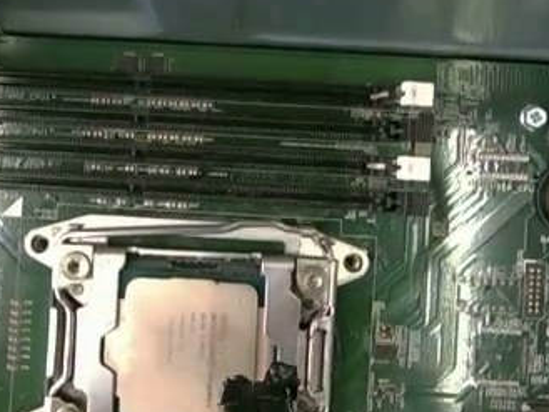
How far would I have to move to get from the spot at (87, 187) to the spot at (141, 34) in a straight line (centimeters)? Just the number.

4.9

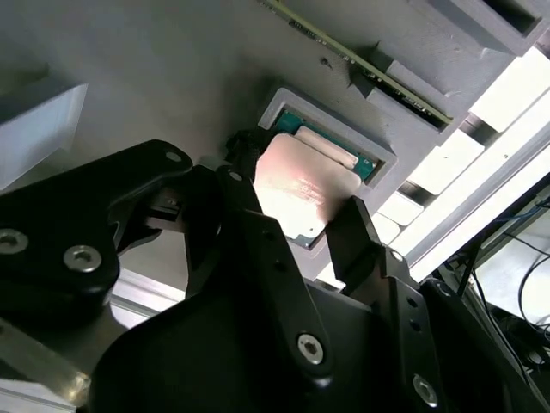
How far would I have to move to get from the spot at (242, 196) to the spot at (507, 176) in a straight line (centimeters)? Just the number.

13.9

